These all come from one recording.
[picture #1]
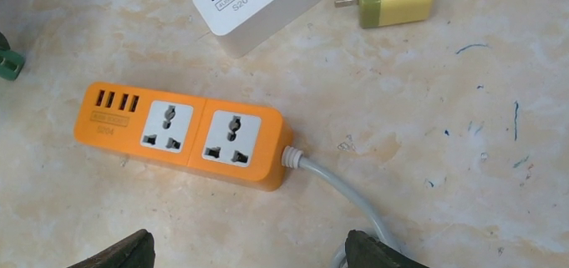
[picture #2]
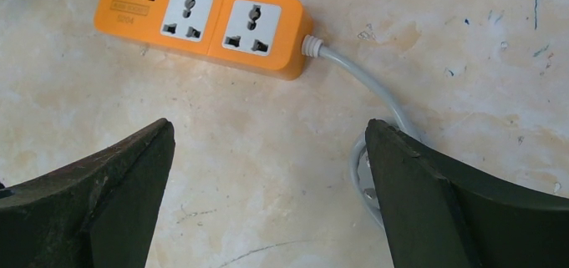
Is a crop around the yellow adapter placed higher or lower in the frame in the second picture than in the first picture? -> higher
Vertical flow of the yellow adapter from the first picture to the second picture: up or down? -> up
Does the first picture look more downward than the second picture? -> no
